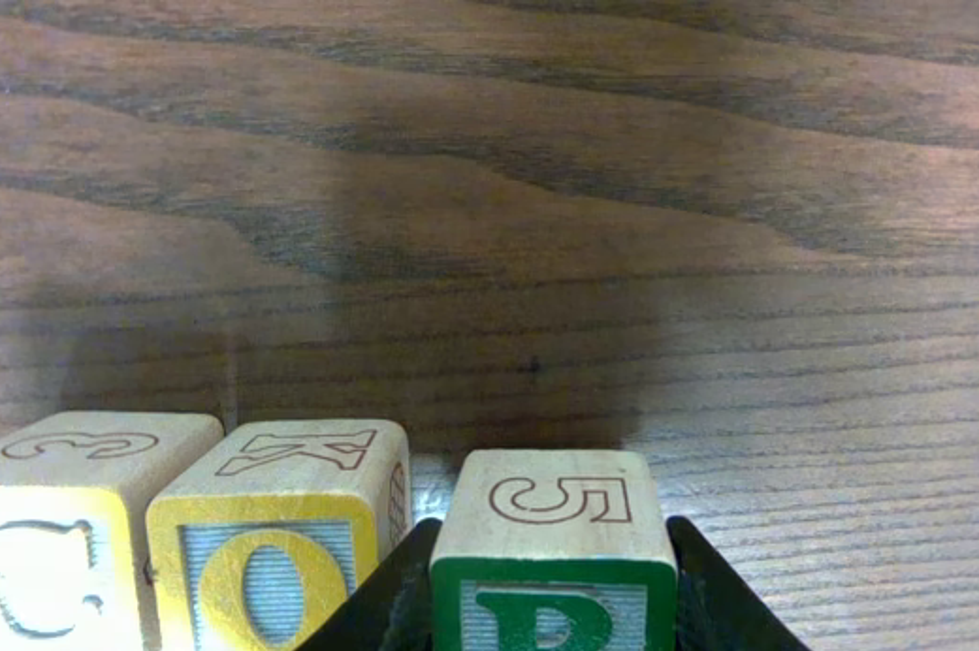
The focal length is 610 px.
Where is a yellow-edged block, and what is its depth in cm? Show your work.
Pixel: (279, 520)
Edge pixels: (152, 552), (395, 543)
Span in pixels = √((395 - 152)² + (552 - 543)²) = 243 px
Actual span ≈ 3.1 cm
Depth = focal length × actual span / span in pixels = 610 × 3.1 / 243 = 7.8 cm
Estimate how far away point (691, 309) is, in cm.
11.0
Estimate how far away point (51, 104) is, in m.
0.10
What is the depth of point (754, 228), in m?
0.11
